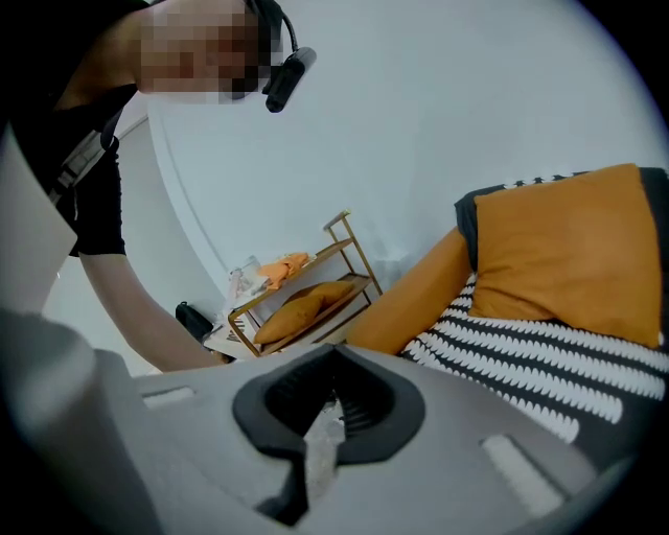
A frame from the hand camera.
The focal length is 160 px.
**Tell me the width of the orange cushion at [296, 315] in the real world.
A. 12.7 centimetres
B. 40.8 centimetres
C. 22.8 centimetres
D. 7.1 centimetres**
A

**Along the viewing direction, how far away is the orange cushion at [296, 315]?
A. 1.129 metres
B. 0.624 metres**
B

